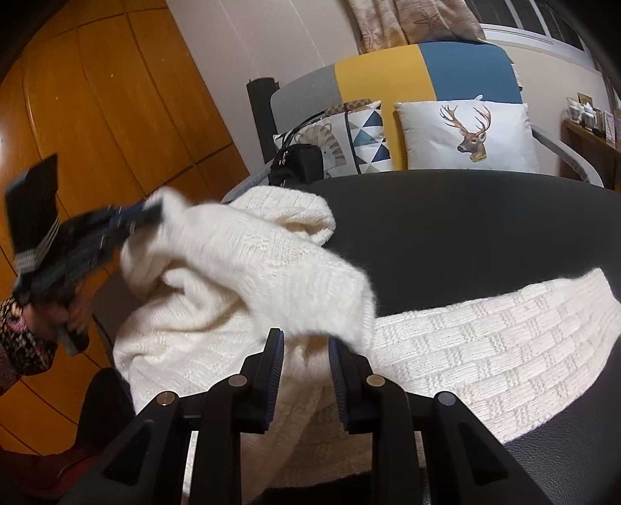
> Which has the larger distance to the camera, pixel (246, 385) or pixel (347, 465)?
pixel (347, 465)
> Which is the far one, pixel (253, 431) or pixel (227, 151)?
pixel (227, 151)
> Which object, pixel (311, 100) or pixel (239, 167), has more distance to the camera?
pixel (239, 167)
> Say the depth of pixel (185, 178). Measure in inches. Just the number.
46.2
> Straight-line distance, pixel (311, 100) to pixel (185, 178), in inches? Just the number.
32.1
